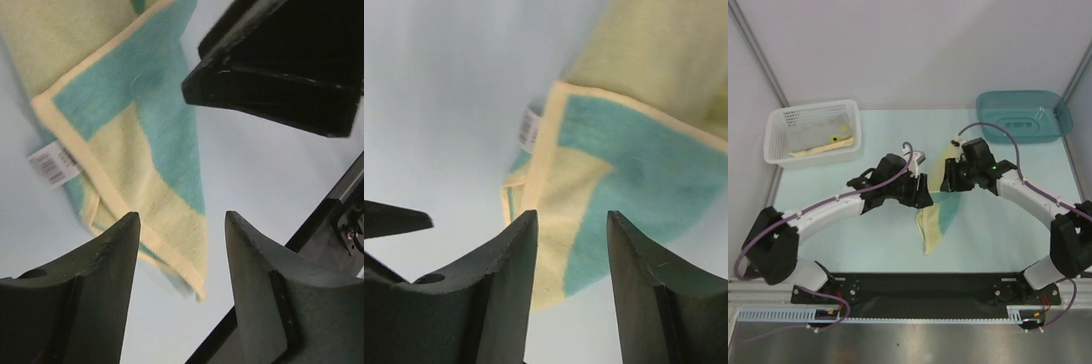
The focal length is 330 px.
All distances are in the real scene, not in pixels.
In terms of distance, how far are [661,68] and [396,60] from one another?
0.257 meters

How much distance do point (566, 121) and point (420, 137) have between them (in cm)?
16.8

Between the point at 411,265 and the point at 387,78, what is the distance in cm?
20.6

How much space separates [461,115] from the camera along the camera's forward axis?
0.309 metres

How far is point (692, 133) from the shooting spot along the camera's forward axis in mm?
200

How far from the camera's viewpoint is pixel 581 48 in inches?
9.46

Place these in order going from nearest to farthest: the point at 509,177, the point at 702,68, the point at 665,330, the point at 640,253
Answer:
the point at 665,330, the point at 640,253, the point at 702,68, the point at 509,177

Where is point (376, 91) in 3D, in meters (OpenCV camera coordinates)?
(-0.176, -0.095, 0.361)

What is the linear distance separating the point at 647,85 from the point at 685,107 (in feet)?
0.098

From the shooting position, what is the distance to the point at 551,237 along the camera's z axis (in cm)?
27.9

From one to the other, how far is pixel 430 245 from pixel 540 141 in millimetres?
189

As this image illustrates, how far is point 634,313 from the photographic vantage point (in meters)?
0.090

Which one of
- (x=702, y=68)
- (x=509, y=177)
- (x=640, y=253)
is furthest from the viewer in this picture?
(x=509, y=177)

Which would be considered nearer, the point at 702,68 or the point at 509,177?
the point at 702,68

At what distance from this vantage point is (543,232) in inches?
11.08

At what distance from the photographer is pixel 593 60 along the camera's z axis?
0.237 meters

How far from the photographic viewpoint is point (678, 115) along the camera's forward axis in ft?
0.675

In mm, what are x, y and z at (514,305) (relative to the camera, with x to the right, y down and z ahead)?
(-9, 37, 101)

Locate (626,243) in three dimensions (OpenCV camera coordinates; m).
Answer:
(0.027, 0.021, 0.109)

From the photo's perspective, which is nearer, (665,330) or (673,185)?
(665,330)

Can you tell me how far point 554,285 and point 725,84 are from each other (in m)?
0.206

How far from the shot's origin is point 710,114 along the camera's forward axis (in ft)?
0.651
